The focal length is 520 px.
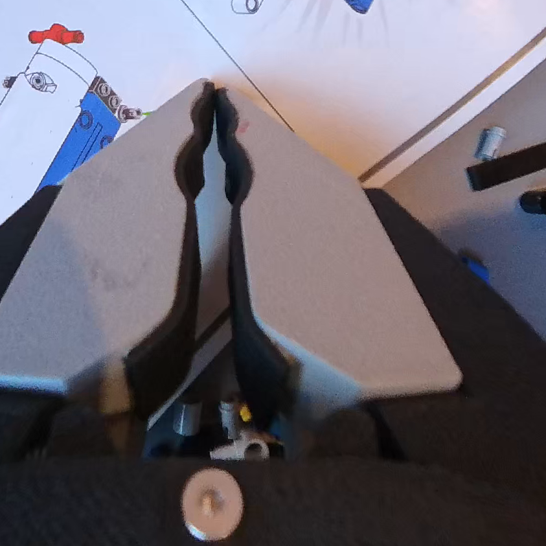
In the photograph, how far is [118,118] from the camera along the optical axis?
135mm

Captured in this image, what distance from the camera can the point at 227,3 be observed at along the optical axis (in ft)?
0.443

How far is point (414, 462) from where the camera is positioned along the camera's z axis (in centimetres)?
6.6

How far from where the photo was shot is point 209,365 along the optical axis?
0.159m

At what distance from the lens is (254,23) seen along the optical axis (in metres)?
0.138

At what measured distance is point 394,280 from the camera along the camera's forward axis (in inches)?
3.26

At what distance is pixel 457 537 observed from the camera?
58 millimetres

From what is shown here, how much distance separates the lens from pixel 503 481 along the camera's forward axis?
0.215 feet

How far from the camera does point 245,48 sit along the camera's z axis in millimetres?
139
